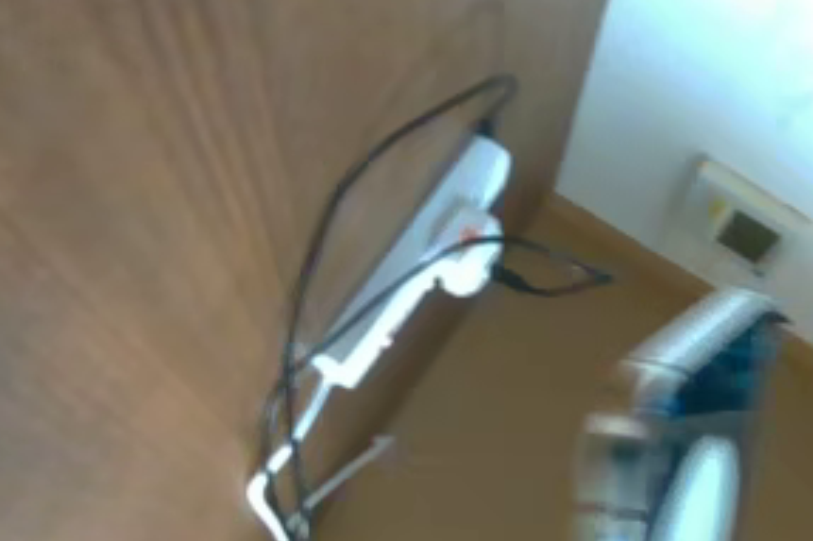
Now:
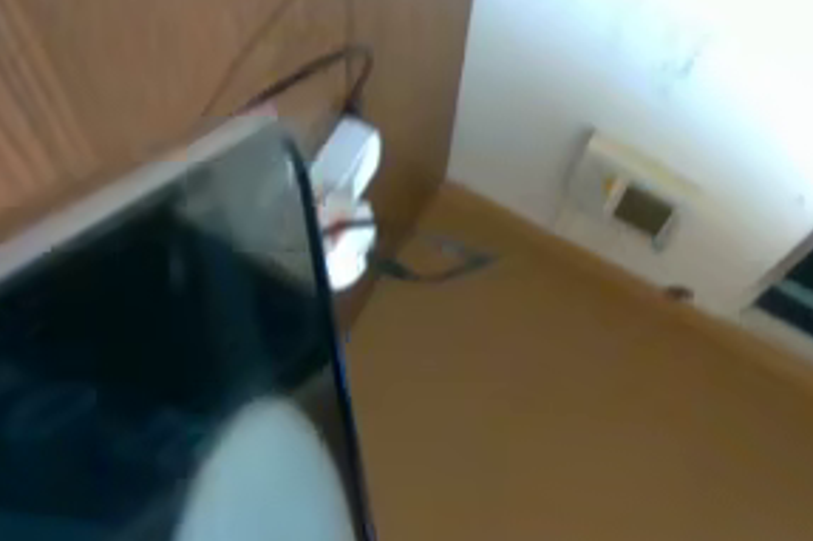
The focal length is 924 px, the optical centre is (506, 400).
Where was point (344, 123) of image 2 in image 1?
[477, 142]
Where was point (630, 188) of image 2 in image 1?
[737, 214]
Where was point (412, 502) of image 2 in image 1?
[501, 503]
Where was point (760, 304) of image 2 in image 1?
out of view
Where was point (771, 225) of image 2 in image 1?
out of view
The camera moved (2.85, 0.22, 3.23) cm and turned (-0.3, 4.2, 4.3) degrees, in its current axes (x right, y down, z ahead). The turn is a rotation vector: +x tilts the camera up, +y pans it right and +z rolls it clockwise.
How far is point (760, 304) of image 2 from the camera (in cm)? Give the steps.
Match in image 1: out of view, so can't triangulate
Estimated depth ~ 103.2 cm
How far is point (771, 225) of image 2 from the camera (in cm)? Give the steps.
Match in image 1: out of view, so can't triangulate
Estimated depth ~ 88.4 cm
